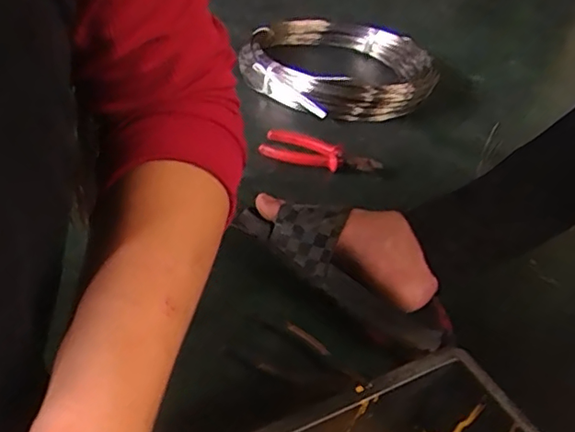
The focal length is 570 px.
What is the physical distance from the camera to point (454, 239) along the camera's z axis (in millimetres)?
724

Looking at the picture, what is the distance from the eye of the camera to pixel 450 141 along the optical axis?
1066 millimetres

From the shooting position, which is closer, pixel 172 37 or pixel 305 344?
pixel 172 37

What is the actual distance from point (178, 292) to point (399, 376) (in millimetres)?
270

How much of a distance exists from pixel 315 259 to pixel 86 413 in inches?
19.15

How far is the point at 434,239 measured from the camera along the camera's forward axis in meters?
0.734

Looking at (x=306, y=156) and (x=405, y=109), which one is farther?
(x=405, y=109)

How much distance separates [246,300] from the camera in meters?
0.634

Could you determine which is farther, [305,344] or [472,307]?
[472,307]

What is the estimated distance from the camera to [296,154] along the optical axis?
2.977 feet

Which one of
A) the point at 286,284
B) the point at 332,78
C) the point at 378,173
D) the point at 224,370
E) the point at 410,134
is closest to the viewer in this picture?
the point at 224,370

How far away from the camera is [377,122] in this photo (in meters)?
1.101

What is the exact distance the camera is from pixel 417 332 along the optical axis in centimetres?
60.4

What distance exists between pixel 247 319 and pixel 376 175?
1.248 feet

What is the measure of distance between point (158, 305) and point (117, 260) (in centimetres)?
2.4

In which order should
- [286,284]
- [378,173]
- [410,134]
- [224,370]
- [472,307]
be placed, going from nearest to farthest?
1. [224,370]
2. [286,284]
3. [472,307]
4. [378,173]
5. [410,134]

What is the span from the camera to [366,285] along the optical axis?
625 mm

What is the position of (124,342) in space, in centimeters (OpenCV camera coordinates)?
(-5.4, 4.2, 18.2)

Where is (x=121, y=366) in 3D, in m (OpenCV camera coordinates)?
(-0.053, 0.048, 0.177)

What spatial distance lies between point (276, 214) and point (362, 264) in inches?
4.43

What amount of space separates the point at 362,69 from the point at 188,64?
108.2 centimetres

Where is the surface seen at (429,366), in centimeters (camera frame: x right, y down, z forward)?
(11.0, 11.7, 45.7)

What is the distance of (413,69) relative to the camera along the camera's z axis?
3.855 ft
